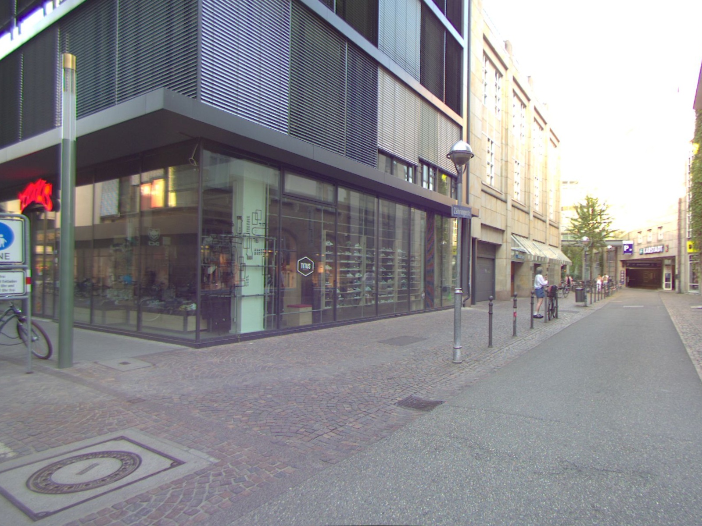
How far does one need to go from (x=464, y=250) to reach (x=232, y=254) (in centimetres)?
1190

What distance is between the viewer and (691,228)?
93.4 ft

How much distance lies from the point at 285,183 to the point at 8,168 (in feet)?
24.5

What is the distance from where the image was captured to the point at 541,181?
107 ft

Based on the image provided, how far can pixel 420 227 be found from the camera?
52.7ft

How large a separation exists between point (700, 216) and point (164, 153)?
33.2 meters

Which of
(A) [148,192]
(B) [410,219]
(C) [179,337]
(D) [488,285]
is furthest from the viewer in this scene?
(D) [488,285]

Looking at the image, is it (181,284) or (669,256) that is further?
(669,256)

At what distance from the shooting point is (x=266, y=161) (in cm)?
1036

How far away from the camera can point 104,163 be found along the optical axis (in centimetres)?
1096

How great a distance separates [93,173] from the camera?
1241 centimetres

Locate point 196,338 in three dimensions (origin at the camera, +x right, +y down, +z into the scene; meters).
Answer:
(-2.88, 1.36, 8.29)

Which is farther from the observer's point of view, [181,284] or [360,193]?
[181,284]

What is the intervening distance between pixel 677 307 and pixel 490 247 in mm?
9389

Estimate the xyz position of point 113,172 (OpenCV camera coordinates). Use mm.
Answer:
(-6370, -2353, 12107)

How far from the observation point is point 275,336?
29.8 ft

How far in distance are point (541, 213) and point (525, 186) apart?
16.9 ft

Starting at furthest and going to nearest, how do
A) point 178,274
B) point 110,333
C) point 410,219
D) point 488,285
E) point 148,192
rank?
point 488,285
point 178,274
point 410,219
point 148,192
point 110,333

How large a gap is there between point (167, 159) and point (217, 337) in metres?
4.55

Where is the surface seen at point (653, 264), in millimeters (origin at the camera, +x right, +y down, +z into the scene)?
(37501, 219, 51262)

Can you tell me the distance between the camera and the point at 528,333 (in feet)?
34.7

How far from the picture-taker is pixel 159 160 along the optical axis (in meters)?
10.7
